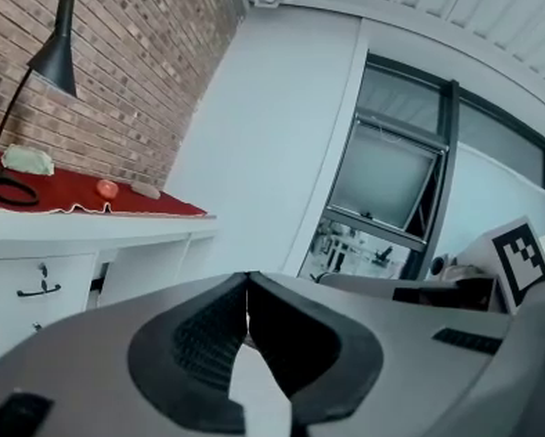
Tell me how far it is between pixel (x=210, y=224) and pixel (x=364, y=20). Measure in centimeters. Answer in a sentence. The distance is about 208.6cm.
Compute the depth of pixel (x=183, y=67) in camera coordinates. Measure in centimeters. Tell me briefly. Around 105.3cm.
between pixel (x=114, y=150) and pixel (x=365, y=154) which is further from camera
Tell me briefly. Pixel (x=365, y=154).
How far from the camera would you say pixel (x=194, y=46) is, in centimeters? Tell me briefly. About 103.9cm.
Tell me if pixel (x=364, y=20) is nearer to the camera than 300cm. yes
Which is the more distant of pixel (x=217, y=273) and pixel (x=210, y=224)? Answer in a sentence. My answer is pixel (x=217, y=273).
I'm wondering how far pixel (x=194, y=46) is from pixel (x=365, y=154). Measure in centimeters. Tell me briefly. roughly 163.5cm
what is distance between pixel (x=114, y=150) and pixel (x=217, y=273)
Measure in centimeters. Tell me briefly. 99.4cm
